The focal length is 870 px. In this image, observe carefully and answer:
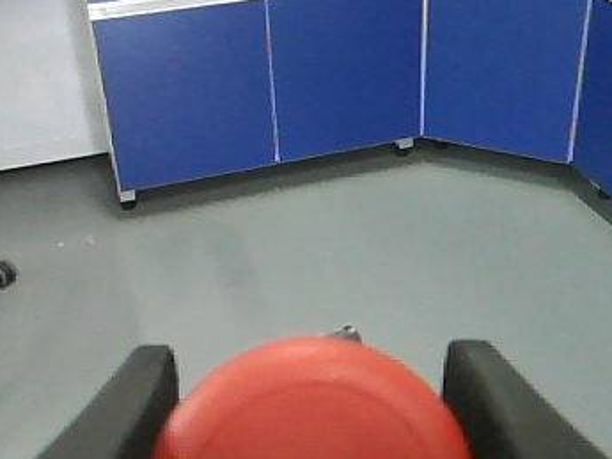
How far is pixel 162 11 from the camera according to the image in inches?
74.41

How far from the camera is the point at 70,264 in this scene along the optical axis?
1.98 m

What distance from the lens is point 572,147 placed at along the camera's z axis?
210.2cm

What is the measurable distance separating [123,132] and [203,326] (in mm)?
531

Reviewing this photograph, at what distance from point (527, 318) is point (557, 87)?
0.60 meters

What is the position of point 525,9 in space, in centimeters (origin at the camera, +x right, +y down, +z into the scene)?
(50.2, -50.2, 197.6)

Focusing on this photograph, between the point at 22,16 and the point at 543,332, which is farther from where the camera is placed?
the point at 22,16

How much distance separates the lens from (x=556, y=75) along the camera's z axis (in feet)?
6.64

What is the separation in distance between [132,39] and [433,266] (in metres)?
0.82

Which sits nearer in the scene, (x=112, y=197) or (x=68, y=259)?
(x=68, y=259)

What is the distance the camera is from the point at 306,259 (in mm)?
1951

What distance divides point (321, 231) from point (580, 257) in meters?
0.58

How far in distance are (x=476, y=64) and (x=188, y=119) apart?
705 millimetres

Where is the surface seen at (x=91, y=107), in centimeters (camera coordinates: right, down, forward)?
(-55.6, -31.8, 227.0)

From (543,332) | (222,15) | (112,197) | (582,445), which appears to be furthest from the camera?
(112,197)

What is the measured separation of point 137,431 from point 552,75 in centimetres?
205.8

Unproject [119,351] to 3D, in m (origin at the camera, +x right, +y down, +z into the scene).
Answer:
(-0.360, 0.236, 1.717)

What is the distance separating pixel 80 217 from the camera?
2158mm

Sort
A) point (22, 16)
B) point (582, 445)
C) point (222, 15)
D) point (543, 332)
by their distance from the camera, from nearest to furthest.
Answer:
point (582, 445) → point (543, 332) → point (222, 15) → point (22, 16)

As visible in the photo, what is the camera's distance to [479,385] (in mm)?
103

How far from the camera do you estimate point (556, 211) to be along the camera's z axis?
2.08 meters

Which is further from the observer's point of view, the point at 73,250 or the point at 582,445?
the point at 73,250

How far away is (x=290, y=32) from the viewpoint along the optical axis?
2.01 metres
